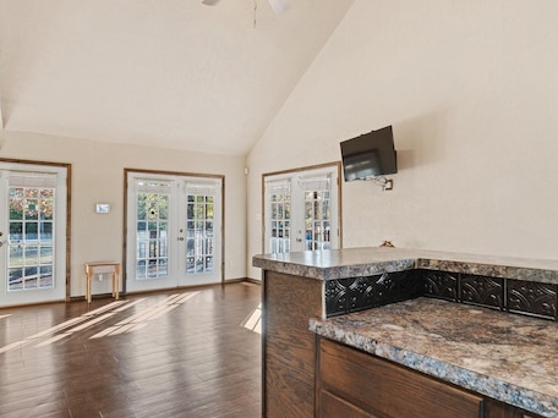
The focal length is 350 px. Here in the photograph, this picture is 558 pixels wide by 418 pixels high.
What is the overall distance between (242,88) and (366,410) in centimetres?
507

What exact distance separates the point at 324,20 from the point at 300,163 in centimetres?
205

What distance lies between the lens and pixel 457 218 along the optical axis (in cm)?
389

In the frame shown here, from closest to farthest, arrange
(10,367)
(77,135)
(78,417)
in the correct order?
(78,417) → (10,367) → (77,135)

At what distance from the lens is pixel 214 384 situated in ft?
8.92

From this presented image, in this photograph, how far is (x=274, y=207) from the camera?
6.63 m

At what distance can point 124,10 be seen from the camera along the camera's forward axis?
378 cm

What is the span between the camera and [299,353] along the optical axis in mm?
1431

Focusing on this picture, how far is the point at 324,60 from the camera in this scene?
5298 mm

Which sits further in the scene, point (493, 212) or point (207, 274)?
point (207, 274)

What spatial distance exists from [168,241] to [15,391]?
12.8ft

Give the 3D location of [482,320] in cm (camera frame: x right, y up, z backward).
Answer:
(73, -41, -134)

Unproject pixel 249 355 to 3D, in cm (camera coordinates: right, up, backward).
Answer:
(-29, -141, -333)

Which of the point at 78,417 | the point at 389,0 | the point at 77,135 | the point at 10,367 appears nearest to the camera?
the point at 78,417

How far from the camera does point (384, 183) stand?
4588mm

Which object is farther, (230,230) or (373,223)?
(230,230)

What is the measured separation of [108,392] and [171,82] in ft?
13.0

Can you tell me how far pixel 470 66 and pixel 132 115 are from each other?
437cm

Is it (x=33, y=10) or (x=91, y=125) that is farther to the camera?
(x=91, y=125)

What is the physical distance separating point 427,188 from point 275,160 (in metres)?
2.96

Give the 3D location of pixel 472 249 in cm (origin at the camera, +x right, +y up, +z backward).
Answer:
(193, -42, -376)

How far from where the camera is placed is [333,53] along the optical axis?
5173mm

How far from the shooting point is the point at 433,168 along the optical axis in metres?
4.10
